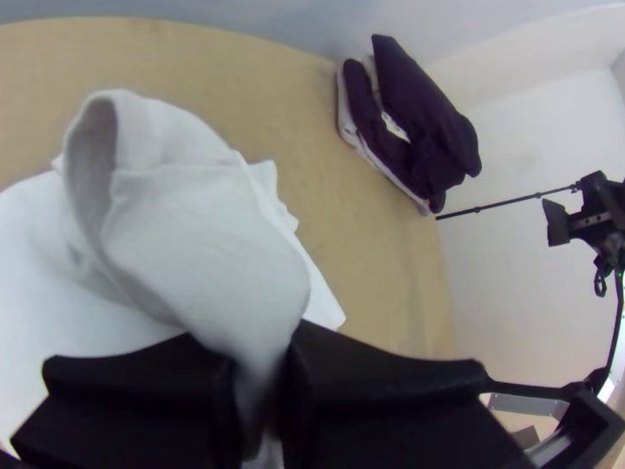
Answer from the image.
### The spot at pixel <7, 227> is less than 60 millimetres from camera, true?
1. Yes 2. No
2

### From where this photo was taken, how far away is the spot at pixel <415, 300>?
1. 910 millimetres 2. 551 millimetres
2

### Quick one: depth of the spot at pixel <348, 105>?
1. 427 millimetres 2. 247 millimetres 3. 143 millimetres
1

